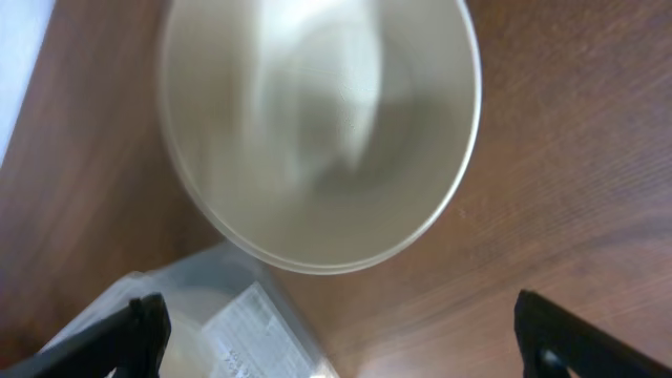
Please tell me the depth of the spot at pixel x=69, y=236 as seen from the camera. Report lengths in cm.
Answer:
41.4 cm
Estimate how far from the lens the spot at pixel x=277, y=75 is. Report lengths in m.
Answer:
0.228 m
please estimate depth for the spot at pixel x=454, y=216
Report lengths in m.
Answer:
0.212 m
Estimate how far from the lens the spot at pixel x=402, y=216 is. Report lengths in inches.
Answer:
7.6 in
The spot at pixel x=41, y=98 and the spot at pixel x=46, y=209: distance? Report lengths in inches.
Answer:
5.6 in
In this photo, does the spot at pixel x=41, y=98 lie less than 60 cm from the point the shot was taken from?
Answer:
yep
